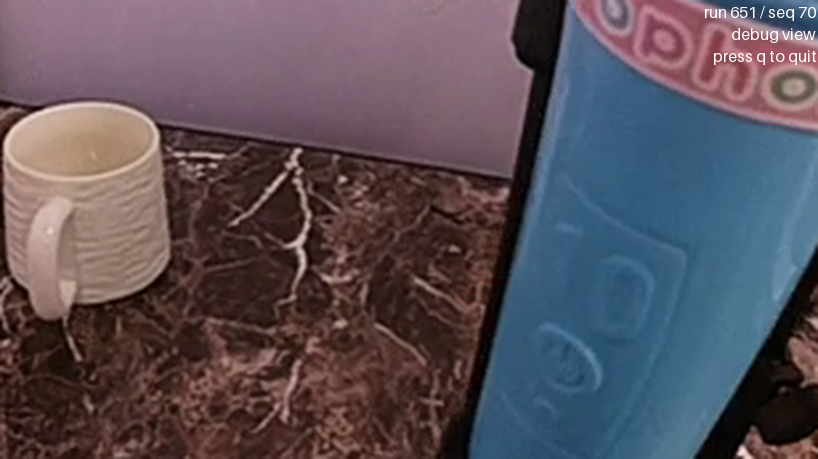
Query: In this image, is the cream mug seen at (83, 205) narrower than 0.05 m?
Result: no
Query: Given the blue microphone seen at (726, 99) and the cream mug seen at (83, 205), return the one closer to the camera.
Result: The blue microphone is in front.
